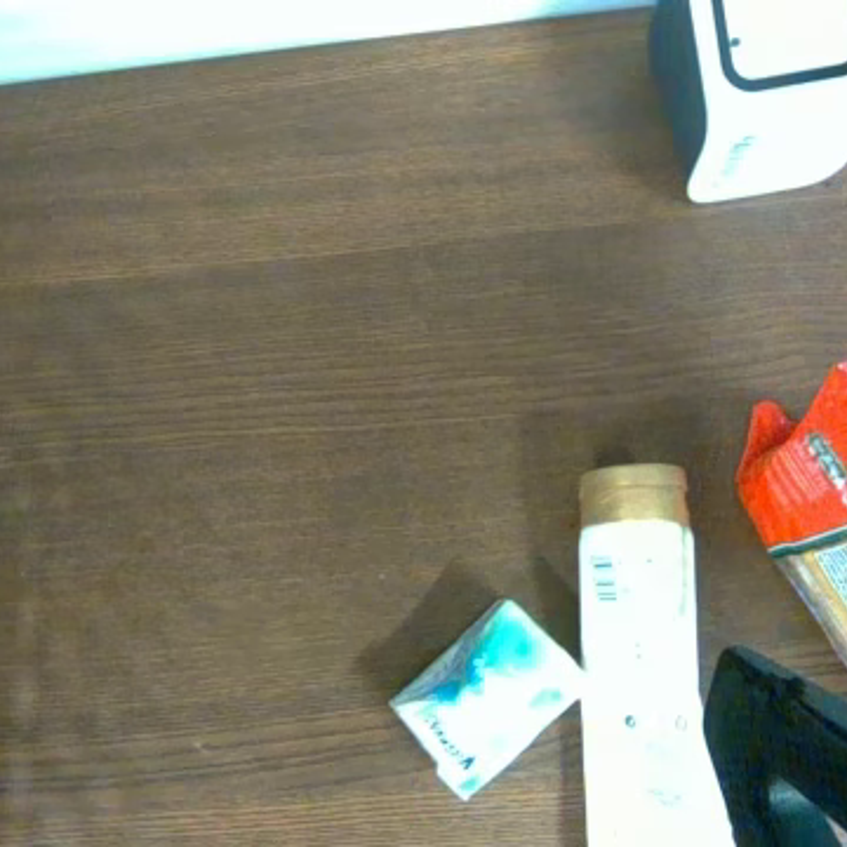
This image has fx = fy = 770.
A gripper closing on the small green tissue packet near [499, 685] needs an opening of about 72mm.
